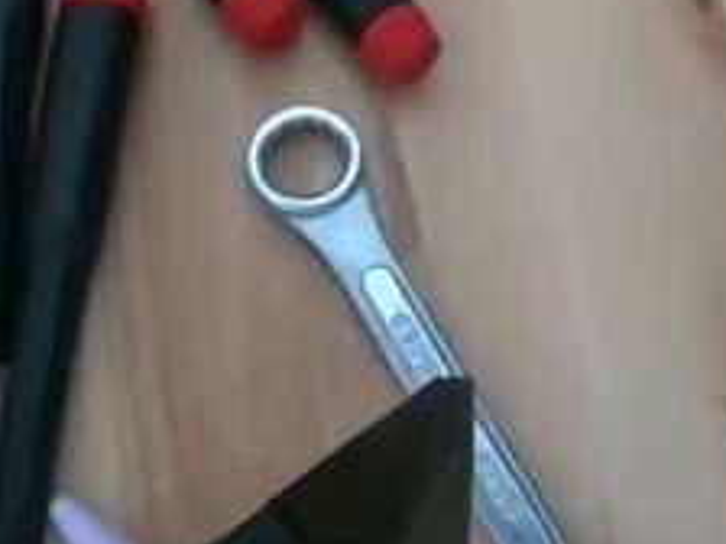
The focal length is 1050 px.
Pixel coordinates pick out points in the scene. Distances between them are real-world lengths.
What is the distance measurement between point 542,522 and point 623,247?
0.05 metres

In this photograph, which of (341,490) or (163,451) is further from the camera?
(163,451)

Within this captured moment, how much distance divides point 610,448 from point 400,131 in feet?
0.23

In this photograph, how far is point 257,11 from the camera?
0.19m

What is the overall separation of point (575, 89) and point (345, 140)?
0.156ft

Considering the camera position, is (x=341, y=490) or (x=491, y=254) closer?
(x=341, y=490)

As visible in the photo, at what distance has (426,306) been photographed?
0.19m

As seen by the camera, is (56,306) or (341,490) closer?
(341,490)

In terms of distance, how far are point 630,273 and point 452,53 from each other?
0.182 feet

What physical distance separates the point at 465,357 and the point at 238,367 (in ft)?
0.13

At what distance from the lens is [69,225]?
0.612 ft

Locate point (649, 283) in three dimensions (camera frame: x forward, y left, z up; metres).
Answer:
(0.195, -0.055, -0.002)

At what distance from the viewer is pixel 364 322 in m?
0.19

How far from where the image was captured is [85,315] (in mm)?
192

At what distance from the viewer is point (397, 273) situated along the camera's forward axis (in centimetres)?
18.9

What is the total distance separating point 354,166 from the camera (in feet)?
0.62

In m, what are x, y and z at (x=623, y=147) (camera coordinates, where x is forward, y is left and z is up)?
(0.200, -0.051, 0.024)

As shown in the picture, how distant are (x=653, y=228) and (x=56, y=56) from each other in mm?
112

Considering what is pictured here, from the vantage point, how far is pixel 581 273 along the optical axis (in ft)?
0.64

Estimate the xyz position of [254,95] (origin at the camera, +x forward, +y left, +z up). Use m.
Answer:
(0.202, 0.020, 0.033)

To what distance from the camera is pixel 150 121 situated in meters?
0.20
